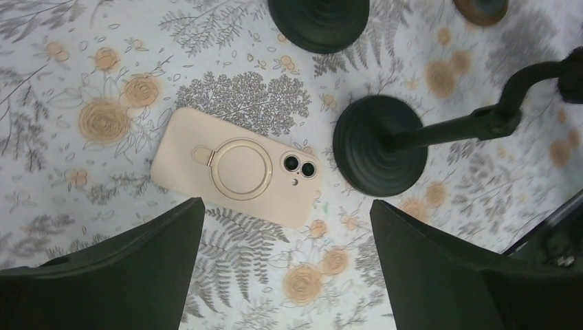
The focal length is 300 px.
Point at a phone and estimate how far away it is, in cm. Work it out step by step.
Location: (219, 163)
Endpoints: (161, 141), (313, 198)
Apparent size = √((313 − 161)² + (198 − 141)²) = 162 px
True size ≈ 15.0 cm
Depth = focal length × true size / apparent size = 300 × 15.0 / 162 = 27.8 cm
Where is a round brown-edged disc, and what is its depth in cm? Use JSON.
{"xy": [482, 20], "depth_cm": 37.9}
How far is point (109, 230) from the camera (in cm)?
25.2
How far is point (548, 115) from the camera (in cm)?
41.1
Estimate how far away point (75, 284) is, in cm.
6.1
